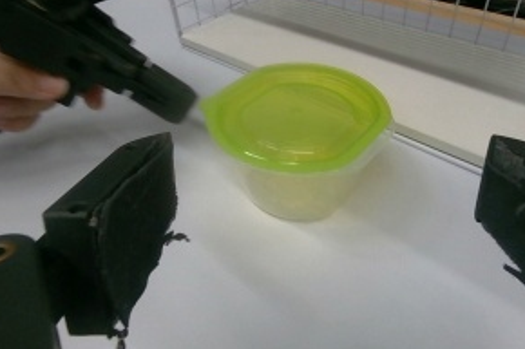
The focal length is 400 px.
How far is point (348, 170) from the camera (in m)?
0.200
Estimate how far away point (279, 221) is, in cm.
24.8
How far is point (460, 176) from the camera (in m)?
0.270
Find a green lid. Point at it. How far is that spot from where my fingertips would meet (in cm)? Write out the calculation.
Where the fingertips would meet: pixel (318, 161), depth ≈ 11.2 cm
Green lid: pixel (297, 118), depth ≈ 23.9 cm
Ahead = object depth - fingertip depth = 23.9 - 11.2 = 12.7 cm
Right of the fingertips ≈ -0.2 cm
Down from the fingertips ≈ -1.9 cm
Straight-line distance = √(ahead² + right² + down²) = √(12.7² + (-0.2)² + (-1.9)²) = 12.8 cm
